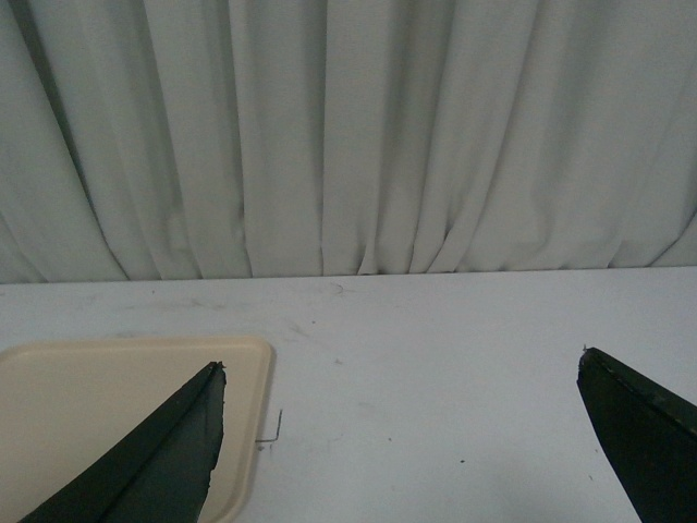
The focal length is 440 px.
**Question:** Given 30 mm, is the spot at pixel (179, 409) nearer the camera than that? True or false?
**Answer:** false

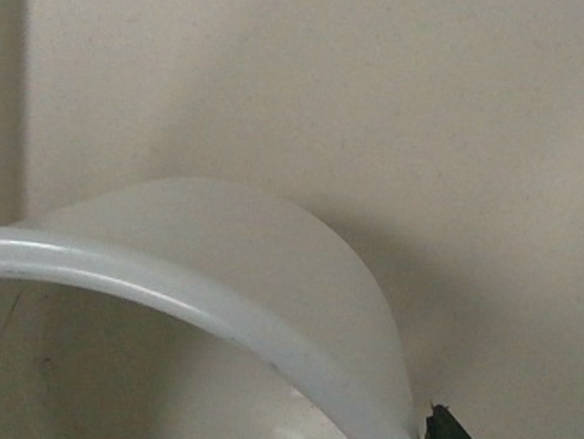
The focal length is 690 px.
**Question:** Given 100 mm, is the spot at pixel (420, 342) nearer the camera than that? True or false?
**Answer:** false

